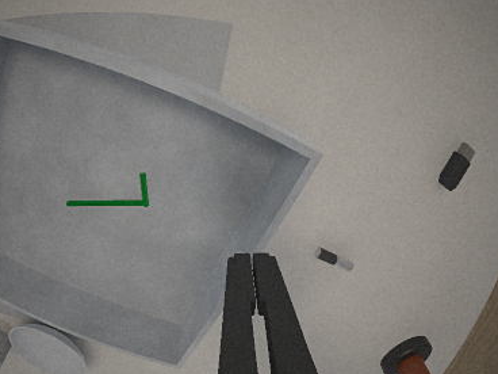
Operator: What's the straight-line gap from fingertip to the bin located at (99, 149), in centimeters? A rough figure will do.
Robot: 16
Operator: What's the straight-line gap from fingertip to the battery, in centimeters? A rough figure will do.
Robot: 17
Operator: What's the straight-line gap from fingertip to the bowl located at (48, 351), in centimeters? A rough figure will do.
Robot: 39
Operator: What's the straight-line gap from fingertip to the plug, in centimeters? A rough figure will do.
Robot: 23
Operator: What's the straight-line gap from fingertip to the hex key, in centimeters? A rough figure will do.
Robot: 15
